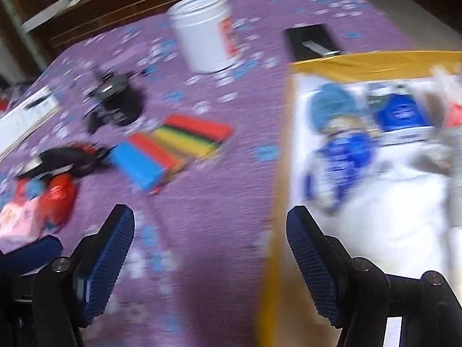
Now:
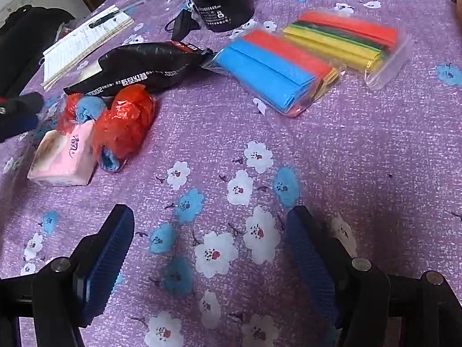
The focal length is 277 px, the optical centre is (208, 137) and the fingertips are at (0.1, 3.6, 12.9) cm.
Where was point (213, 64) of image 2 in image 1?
[109, 159]
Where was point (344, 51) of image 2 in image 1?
[188, 146]
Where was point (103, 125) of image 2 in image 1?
[44, 203]
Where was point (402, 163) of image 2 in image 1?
[215, 219]
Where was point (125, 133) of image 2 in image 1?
[59, 207]
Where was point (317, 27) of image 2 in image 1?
[174, 128]
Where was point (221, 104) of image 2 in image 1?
[115, 186]
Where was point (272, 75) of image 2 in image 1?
[141, 167]
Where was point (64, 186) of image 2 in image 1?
[22, 242]
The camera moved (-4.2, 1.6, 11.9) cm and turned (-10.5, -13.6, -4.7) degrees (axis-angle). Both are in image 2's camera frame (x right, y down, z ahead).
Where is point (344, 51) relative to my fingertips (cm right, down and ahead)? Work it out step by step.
Match in image 1: (188, 146)
Lens distortion: too large to triangulate
Estimated depth ~ 16.2 cm
Right of the camera ~ 9.1 cm
Down from the camera ~ -5.7 cm
From the fingertips = (right, down, depth) - fingertips = (9.1, -5.7, 16.2) - (0.1, 3.6, 12.9) = (9.0, -9.3, 3.3) cm
If I closed now, would that point be between the fingertips? no
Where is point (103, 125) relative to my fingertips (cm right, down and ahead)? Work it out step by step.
Match in image 1: (44, 203)
Lens distortion: too large to triangulate
Estimated depth ~ 19.1 cm
Right of the camera ~ -7.6 cm
Down from the camera ~ -0.9 cm
From the fingertips = (right, down, depth) - fingertips = (-7.6, -0.9, 19.1) - (0.1, 3.6, 12.9) = (-7.7, -4.5, 6.2) cm
If I closed now, would that point be between the fingertips? no
